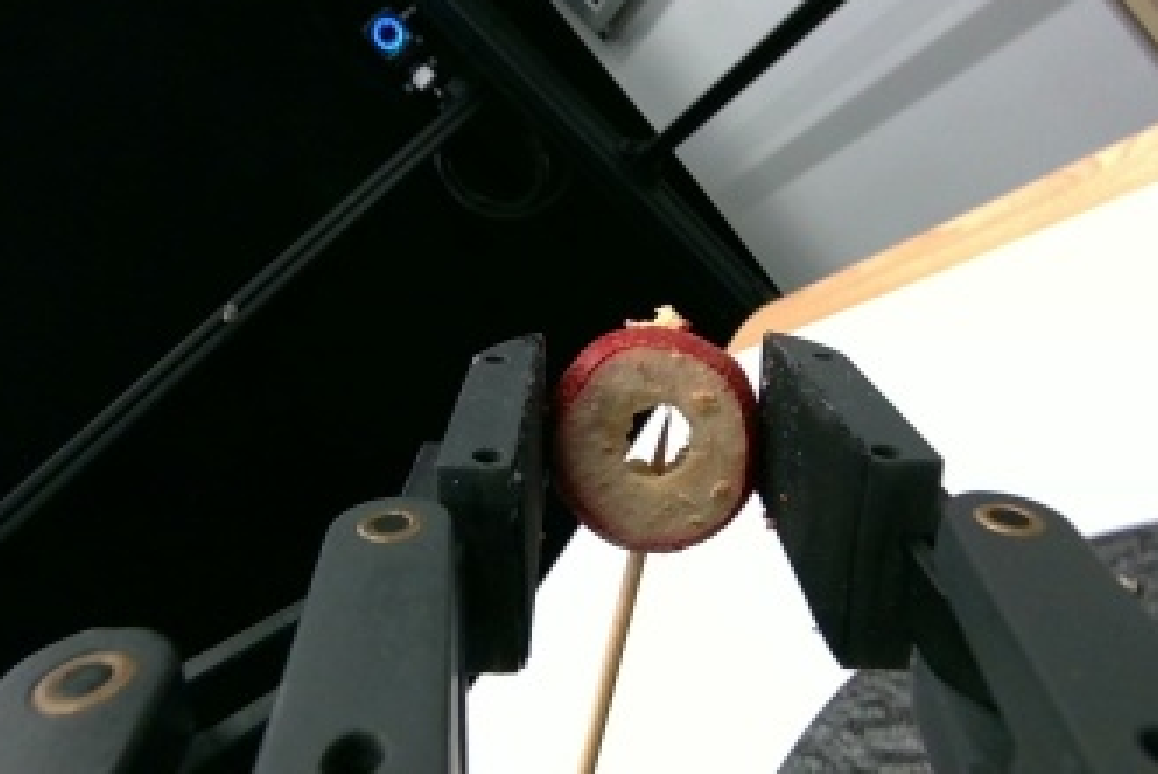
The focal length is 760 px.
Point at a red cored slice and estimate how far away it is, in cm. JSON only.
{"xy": [648, 365], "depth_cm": 9.8}
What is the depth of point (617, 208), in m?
1.472
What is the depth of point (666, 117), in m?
1.701
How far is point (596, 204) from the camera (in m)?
1.524
